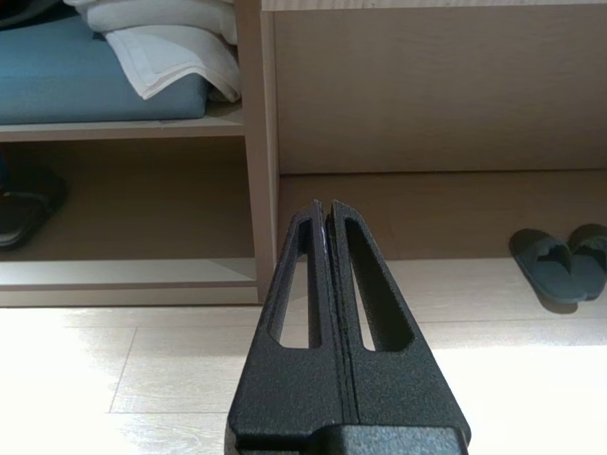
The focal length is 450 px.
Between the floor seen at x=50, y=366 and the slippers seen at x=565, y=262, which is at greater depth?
The slippers.

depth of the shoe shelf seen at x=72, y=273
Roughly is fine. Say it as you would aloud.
Thirty-seven inches.

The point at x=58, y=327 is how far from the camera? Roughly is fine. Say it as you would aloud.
Thirty-six inches.

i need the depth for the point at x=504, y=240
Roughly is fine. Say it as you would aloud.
Forty-five inches.

